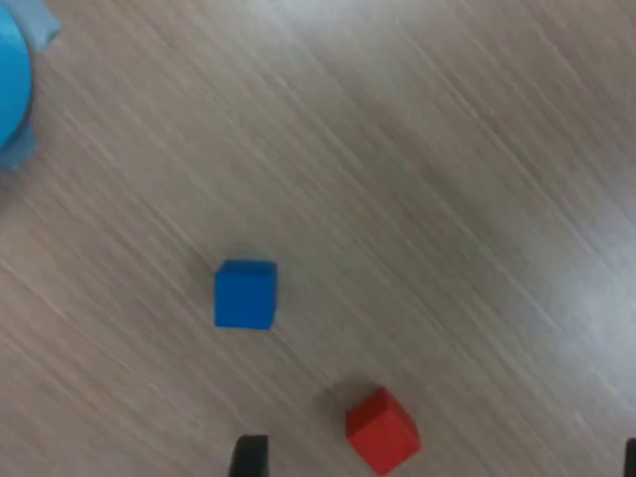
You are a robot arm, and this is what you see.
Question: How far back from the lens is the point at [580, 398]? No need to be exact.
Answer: about 0.30 meters

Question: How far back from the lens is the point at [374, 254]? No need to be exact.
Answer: about 0.29 meters

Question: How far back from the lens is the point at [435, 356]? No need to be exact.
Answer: about 0.30 meters

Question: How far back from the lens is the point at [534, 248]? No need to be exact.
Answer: about 0.29 meters

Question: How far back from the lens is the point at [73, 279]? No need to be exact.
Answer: about 0.30 meters

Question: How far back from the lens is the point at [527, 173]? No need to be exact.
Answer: about 0.28 meters

